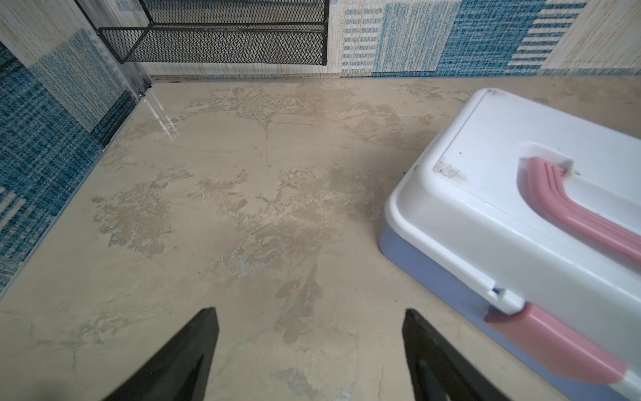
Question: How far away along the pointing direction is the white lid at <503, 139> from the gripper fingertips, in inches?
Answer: 4.0 in

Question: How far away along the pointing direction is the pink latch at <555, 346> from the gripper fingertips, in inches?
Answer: 0.9 in

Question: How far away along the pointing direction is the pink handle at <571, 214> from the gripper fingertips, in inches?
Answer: 1.8 in

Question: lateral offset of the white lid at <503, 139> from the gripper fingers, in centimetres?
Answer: right by 14.7 cm

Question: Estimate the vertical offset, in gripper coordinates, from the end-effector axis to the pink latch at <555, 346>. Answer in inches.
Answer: down by 2.2 in

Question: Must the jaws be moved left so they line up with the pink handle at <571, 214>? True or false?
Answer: false

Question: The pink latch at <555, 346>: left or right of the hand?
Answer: right

